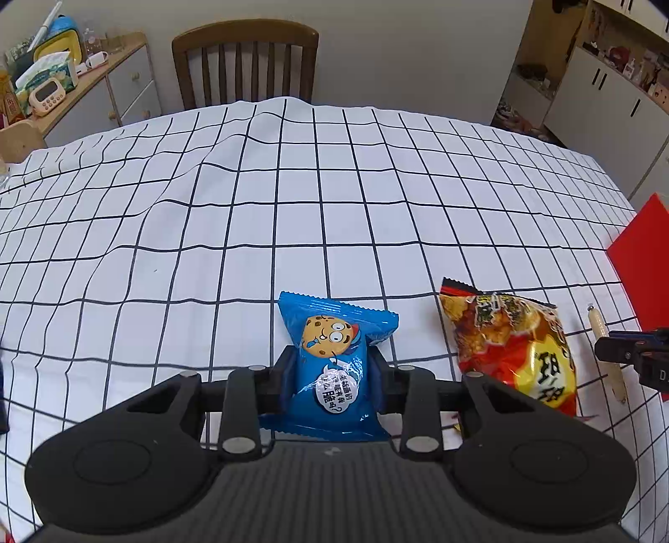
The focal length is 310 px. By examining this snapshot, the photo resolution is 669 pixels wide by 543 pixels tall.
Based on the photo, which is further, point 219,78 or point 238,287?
point 219,78

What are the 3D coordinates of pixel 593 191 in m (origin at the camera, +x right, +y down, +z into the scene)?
(0.409, -0.136, 0.344)

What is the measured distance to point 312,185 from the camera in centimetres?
27.1

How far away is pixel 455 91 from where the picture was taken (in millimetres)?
948

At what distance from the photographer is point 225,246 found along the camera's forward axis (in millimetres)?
227

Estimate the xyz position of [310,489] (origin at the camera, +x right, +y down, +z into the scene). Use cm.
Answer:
(-0.4, 3.8, 4.8)

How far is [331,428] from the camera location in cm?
11.8

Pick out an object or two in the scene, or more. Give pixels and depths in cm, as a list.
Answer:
- blue cookie packet (335,368): 12.5 cm

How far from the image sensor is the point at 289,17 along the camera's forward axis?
678mm

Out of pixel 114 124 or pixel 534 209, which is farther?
pixel 114 124

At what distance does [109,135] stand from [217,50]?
0.643 meters

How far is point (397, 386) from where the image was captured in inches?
3.88

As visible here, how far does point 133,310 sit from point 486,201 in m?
0.328

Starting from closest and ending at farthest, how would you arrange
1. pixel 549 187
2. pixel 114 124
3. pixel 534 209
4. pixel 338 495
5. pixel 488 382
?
pixel 338 495 < pixel 488 382 < pixel 534 209 < pixel 549 187 < pixel 114 124

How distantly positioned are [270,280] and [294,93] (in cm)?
82.9

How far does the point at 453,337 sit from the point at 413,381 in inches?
4.84

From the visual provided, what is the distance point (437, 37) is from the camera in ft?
2.502

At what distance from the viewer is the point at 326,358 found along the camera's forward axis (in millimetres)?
129
